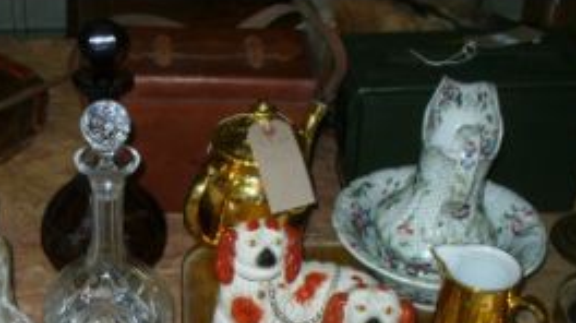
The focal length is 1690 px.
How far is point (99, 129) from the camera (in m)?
1.668
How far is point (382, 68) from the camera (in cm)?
192.9
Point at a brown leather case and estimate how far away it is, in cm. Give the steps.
Location: (212, 92)
Opposite edges: (134, 132), (334, 33)
Size in pixels = √((334 − 134)² + (132 − 33)²) = 223 px
Real size ≈ 25.2 cm
Distance = focal length × real size ÷ size in pixels = 1690 × 25.2 ÷ 223 = 191.0 cm
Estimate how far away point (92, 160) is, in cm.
167.9
